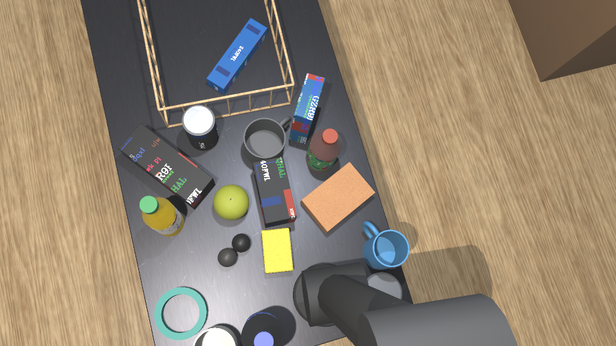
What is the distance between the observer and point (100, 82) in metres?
1.192

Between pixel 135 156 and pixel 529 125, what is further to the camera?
pixel 529 125

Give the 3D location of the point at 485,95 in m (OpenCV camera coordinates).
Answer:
(0.745, -0.324, 2.228)

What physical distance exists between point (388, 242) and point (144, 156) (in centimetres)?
55.1

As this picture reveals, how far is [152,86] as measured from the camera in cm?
120.1

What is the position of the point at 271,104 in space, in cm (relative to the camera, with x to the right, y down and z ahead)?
(-8.2, -15.5, 119.0)

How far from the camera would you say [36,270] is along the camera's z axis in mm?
1904

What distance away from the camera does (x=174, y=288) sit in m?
1.083

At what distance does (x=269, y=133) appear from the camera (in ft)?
3.929

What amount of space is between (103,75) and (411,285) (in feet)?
4.428

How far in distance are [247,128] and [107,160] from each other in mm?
1103

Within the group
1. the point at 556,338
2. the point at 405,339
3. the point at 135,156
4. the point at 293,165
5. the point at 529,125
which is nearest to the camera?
the point at 405,339

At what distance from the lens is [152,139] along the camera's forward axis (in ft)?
3.616

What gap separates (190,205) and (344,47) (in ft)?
4.284

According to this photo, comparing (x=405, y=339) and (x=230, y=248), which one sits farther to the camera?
(x=230, y=248)

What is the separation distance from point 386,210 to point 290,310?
1027 millimetres

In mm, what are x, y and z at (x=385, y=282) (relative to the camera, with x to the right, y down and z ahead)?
(162, 230, 1115)

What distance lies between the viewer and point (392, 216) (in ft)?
6.795

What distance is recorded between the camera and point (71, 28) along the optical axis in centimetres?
212.4

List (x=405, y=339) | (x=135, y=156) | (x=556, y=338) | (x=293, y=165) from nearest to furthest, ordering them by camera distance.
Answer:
(x=405, y=339)
(x=135, y=156)
(x=293, y=165)
(x=556, y=338)

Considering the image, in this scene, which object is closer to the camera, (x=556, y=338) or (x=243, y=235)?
(x=243, y=235)

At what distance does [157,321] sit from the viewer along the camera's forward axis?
1.065 meters

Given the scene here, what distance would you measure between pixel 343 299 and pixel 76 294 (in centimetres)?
150.4
